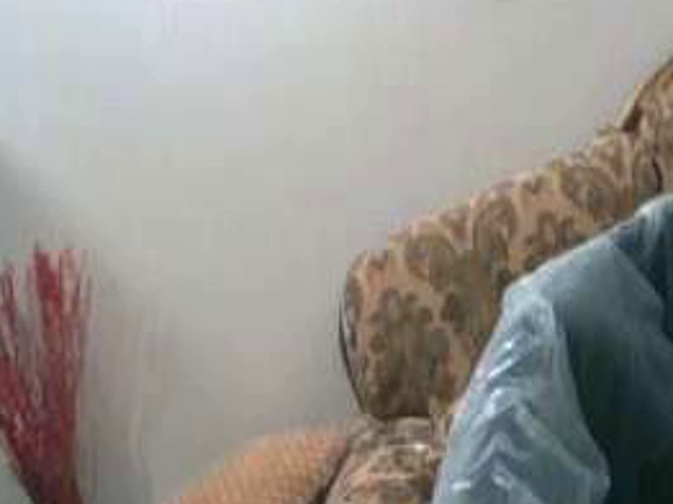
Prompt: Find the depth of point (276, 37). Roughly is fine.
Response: It's about 226 cm away.

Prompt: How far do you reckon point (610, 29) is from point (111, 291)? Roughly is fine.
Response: Around 142 cm.

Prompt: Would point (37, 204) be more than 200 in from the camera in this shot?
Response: No

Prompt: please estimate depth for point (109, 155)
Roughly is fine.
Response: I'd estimate 232 cm.

